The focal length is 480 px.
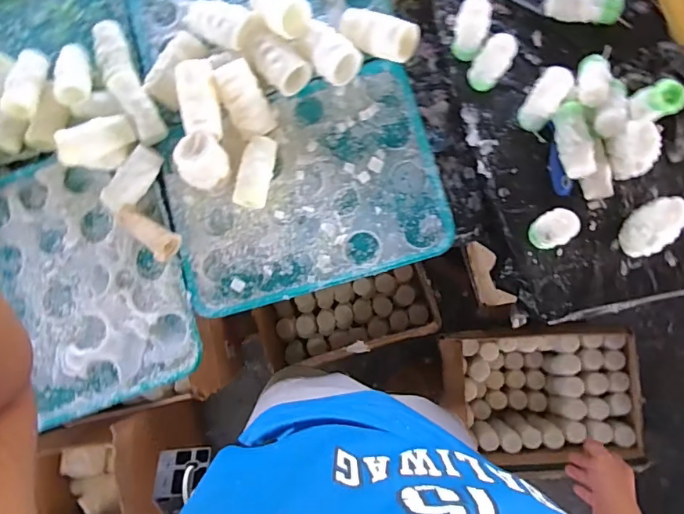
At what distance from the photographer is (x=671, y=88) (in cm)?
63.3

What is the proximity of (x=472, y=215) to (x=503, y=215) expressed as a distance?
0.178ft

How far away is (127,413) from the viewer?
1064 millimetres

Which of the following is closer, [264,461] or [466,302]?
[264,461]

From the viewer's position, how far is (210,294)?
78.6 cm

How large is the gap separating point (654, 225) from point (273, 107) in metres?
0.59

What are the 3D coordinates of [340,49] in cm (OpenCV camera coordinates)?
(-0.2, -32.0, 74.9)

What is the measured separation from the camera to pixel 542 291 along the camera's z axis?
2.313ft

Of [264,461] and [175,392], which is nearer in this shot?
[264,461]

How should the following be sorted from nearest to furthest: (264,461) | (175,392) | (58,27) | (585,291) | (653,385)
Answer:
(264,461), (585,291), (58,27), (175,392), (653,385)

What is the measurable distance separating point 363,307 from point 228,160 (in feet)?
2.27

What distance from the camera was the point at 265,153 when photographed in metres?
0.78

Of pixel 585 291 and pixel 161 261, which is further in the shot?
pixel 161 261

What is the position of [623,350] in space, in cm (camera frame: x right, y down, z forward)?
(67.6, 22.5, 116.4)

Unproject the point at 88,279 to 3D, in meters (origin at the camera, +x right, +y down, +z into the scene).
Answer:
(-0.422, 0.037, 0.808)

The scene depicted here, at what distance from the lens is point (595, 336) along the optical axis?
116.4cm

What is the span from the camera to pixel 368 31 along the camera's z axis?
0.75 m

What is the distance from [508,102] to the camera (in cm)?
74.1

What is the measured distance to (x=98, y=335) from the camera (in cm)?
79.0

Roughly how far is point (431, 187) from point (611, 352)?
721mm

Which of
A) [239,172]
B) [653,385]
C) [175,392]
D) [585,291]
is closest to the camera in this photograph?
[585,291]

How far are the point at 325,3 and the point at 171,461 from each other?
741mm

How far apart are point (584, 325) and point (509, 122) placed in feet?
2.13
